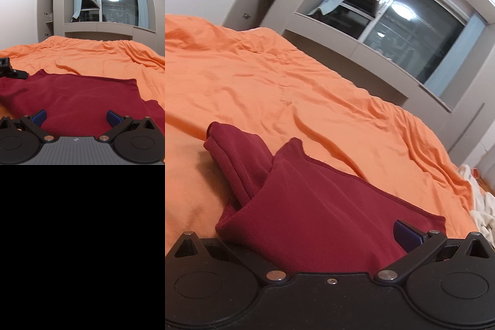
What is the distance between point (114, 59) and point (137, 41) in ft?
4.07

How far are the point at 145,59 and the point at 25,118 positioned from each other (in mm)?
811

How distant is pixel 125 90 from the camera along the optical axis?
0.26m

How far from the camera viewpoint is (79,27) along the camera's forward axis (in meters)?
1.64

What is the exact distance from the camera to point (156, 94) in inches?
10.34

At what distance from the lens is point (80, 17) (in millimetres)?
2107

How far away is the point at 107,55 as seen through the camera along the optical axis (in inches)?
27.68

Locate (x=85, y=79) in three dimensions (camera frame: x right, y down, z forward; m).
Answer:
(0.010, -0.011, 0.328)

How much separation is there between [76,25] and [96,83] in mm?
1766

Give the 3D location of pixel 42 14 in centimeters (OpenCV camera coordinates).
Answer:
(-88.1, -162.5, 162.8)

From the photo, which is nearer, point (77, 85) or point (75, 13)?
point (77, 85)

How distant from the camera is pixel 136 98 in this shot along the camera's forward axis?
22.4cm

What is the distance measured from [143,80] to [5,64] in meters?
0.48

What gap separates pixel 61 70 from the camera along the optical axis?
459 mm

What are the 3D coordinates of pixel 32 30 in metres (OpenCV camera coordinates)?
(-1.039, -1.136, 1.559)

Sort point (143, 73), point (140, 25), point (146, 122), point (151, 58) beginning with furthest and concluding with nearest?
point (140, 25), point (151, 58), point (143, 73), point (146, 122)

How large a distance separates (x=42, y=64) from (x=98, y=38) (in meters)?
1.56

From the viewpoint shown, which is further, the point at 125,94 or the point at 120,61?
the point at 120,61

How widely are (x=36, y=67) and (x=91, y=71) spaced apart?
0.31 m

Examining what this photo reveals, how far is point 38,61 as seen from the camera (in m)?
0.59

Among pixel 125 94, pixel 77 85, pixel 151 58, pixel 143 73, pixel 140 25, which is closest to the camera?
pixel 125 94

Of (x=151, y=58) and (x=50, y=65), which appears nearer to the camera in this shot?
(x=50, y=65)

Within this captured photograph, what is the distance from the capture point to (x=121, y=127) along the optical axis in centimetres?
6.6
